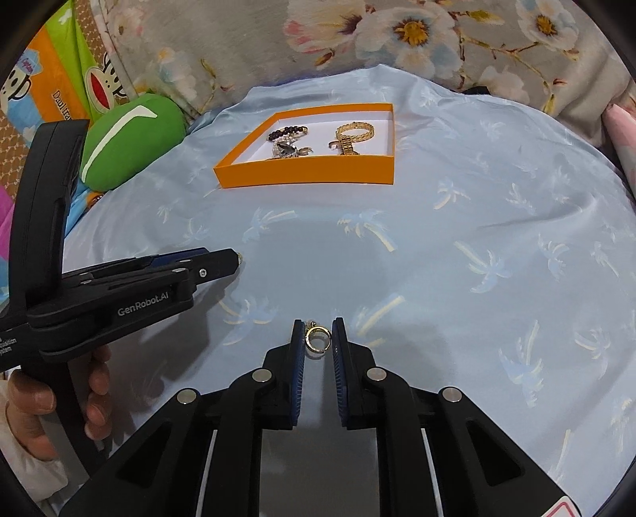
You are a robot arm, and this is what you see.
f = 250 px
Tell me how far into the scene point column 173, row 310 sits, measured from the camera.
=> The camera is 3.8 in from point column 173, row 310.
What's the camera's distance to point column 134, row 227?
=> Roughly 10.9 in.
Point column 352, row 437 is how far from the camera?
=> Around 3.9 in.
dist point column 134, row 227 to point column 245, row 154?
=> Straight line: 7.6 in.
